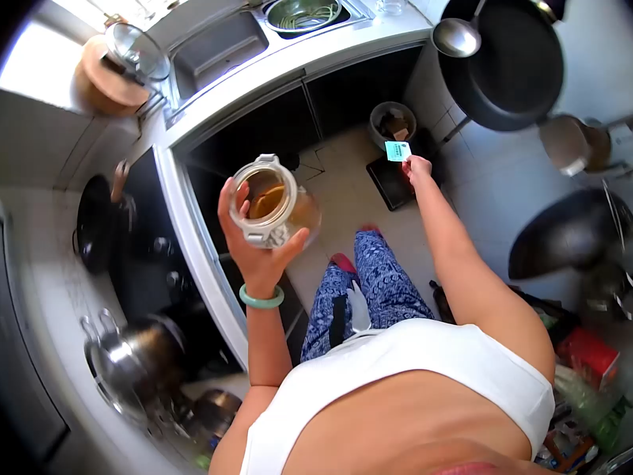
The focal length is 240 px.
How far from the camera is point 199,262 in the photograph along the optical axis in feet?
2.11

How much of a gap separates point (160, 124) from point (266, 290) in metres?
0.74

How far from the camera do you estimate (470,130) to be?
730 mm

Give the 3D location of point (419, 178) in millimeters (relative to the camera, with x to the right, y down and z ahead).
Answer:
(243, -141, 532)

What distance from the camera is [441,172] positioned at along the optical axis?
3.426 ft

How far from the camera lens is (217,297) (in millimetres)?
661

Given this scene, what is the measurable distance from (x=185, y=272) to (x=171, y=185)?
0.873ft

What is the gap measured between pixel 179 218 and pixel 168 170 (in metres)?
0.17

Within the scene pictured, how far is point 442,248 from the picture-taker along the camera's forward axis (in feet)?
1.32

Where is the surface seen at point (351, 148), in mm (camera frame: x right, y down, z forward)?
(205, -536, 1388)

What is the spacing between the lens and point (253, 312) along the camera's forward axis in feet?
1.13

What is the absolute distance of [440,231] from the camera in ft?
1.41

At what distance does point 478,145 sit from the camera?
2.359 ft

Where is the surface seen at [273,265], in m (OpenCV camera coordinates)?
(-0.055, 0.036, 0.308)

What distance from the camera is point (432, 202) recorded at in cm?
47.6

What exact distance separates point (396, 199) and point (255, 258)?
4.001ft
